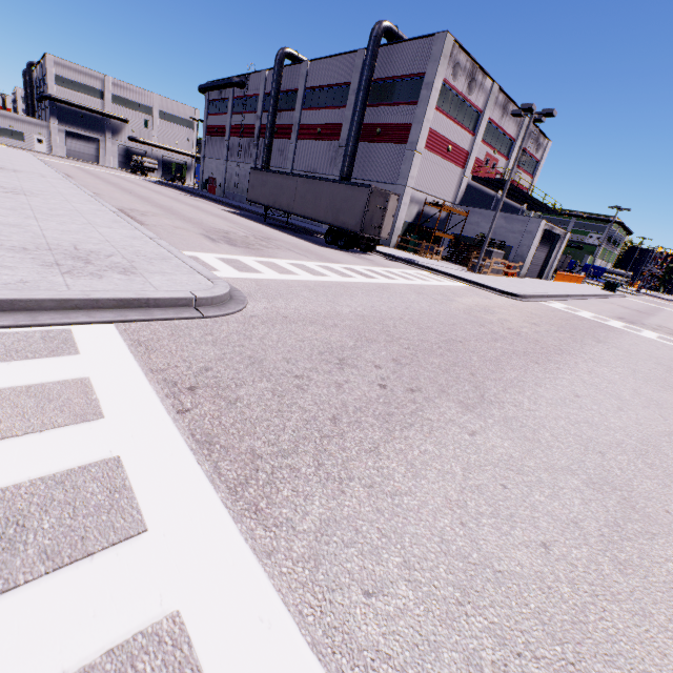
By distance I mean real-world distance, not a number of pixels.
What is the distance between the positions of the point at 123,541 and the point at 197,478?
0.65 m

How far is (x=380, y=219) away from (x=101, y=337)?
18.1 metres

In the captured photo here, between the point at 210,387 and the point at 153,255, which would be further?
the point at 153,255

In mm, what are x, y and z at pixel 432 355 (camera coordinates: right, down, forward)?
(1954, 395, 6832)

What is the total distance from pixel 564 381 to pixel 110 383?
8.13 meters

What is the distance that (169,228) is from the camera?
14.3 meters

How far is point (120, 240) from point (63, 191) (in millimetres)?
10419

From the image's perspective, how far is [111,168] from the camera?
63.8 metres

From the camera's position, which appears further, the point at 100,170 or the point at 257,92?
the point at 100,170

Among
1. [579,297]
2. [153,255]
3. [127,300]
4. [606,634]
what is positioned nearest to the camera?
[606,634]

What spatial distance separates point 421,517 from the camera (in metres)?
2.94

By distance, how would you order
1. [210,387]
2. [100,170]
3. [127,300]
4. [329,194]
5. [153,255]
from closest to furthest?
[210,387] → [127,300] → [153,255] → [329,194] → [100,170]

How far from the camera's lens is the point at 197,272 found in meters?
7.73

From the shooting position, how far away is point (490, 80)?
2864 centimetres

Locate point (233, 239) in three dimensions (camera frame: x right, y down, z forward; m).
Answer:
(-4.73, -4.48, 15.52)

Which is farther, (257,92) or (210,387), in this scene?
(257,92)

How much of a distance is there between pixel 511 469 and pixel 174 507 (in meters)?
3.51

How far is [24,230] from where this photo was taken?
25.6 ft

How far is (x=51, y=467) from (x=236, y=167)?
50810 millimetres

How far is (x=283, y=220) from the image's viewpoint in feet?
103

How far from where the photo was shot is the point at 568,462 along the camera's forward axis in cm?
428

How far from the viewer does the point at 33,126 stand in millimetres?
57031

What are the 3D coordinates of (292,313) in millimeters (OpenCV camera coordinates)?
(-954, -494, 7355)
